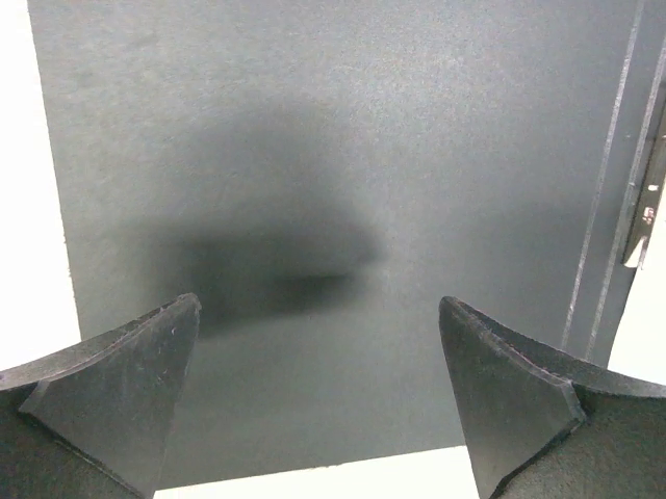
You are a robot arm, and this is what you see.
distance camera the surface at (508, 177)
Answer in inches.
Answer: Roughly 7.3 inches
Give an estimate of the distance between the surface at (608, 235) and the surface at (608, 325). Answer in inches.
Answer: Roughly 2.2 inches
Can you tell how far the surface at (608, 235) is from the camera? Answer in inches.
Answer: Roughly 8.1 inches
